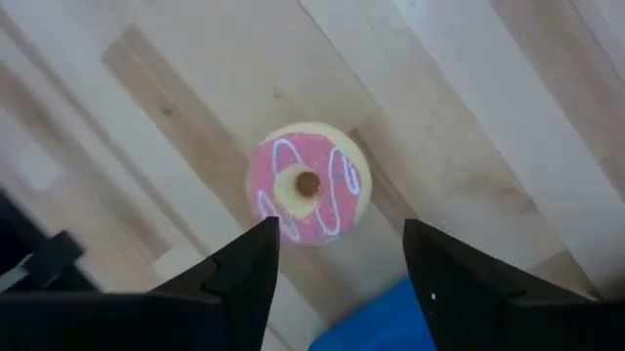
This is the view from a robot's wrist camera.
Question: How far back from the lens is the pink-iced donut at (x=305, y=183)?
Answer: 9 inches

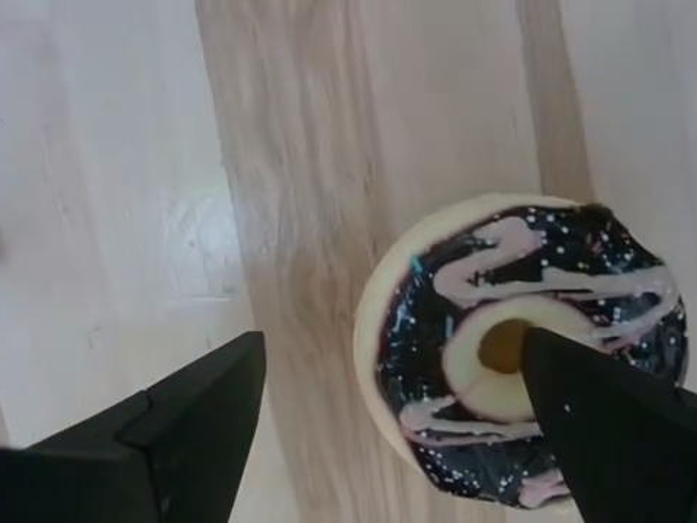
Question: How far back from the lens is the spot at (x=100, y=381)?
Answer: 6 inches

